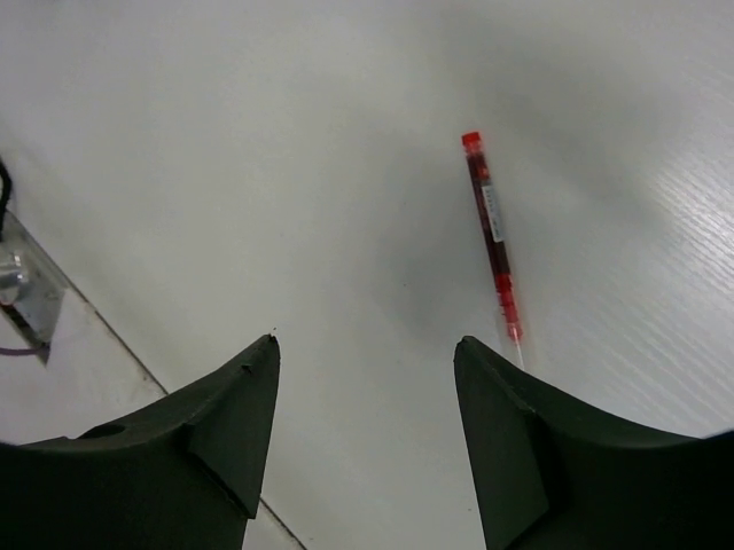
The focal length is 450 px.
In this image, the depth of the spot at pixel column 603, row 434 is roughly 6.9 cm.
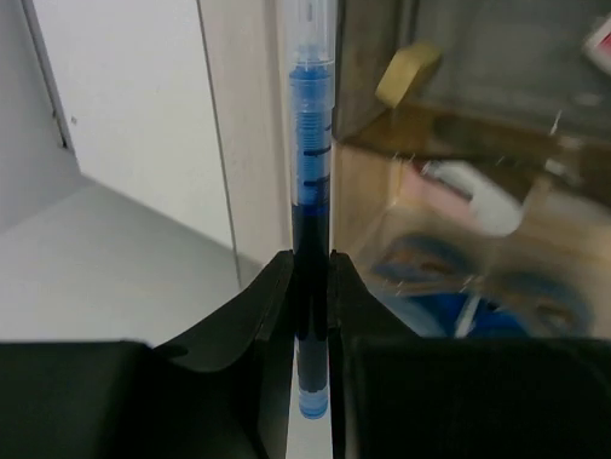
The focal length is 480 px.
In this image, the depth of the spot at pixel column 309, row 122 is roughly 10.1 cm.
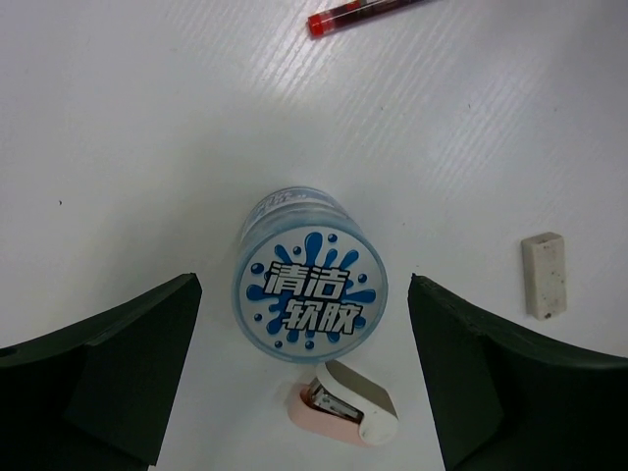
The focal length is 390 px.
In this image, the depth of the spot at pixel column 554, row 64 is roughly 20.7 cm.
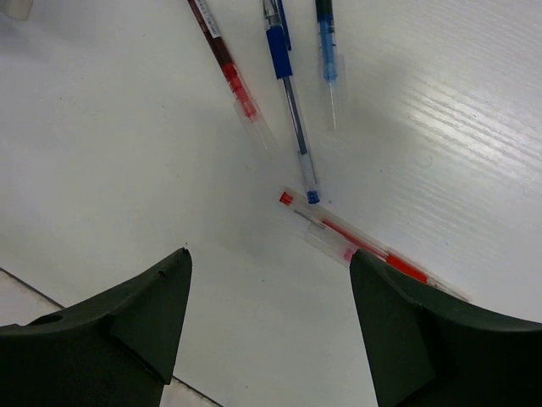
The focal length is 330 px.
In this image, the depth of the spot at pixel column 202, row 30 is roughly 21.1 cm.
